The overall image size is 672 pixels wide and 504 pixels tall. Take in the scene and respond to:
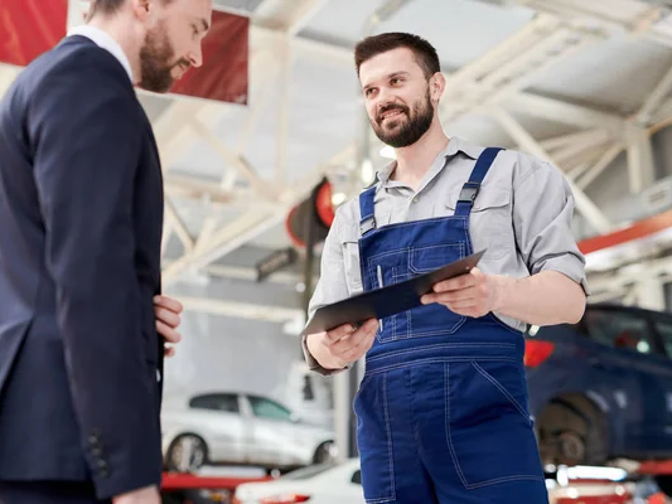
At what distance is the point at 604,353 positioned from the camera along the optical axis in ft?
21.3

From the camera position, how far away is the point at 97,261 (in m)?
1.07

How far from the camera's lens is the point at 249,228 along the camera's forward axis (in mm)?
12701

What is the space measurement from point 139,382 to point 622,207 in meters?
9.91

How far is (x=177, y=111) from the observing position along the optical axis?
10145 mm

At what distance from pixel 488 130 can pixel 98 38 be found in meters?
11.4

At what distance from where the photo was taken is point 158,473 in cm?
110

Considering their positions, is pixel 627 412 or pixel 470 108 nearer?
pixel 627 412

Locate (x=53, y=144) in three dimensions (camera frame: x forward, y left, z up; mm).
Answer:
(1116, 378, 144)

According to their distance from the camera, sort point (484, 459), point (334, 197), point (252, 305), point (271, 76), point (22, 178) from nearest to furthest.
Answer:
point (22, 178) < point (484, 459) < point (334, 197) < point (271, 76) < point (252, 305)

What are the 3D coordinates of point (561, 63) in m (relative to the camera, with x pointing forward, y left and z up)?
(10.50, -2.81, 2.35)

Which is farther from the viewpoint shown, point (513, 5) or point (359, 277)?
point (513, 5)

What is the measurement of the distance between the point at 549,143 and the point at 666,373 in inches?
231

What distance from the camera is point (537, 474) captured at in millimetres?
1716

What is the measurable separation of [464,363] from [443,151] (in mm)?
546

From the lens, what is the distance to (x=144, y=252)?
3.93ft

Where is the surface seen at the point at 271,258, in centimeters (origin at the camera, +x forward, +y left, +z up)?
(1245, 96, -10)

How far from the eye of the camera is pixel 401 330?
1820 millimetres

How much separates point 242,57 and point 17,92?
16.0ft

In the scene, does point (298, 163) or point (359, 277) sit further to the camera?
point (298, 163)

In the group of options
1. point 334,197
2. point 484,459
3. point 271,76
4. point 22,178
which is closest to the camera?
point 22,178

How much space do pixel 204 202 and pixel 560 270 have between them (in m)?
9.67

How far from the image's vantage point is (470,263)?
4.64 feet
